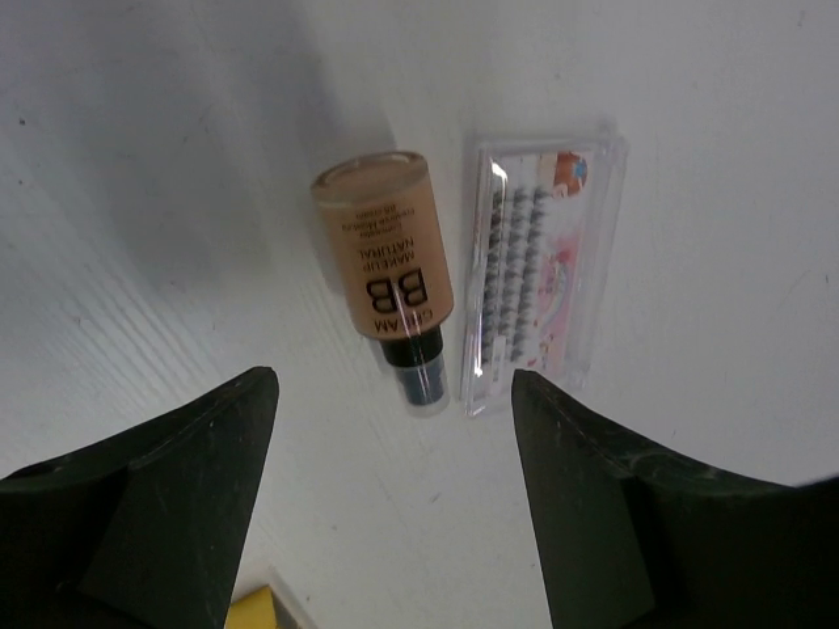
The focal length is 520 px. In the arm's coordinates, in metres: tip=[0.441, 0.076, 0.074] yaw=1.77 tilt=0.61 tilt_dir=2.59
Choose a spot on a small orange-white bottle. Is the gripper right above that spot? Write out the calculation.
Small orange-white bottle: pixel (387, 256)
Spot straight below the gripper: (356, 334)
Error right in the picture ≈ 0.006 m
Error up in the picture ≈ 0.030 m
Picture right, in the arm's axes = (cos(yaw), sin(yaw)) = (cos(1.77), sin(1.77)) = (-0.198, 0.980)
Picture up, in the arm's axes = (-sin(yaw), cos(yaw)) = (-0.980, -0.198)
Move = error right × picture right + error up × picture up = 0.006 × (-0.198, 0.980) + 0.030 × (-0.980, -0.198) = (-0.031, 0.000) m
Goal = tip + move = (0.441, 0.076) + (-0.031, 0.000) = (0.410, 0.076) m
Distance to move = √((-0.031)² + 0.000²) = 0.031 m
Lined up (within 0.02 m)? 0.031 ≥ 0.02, so no
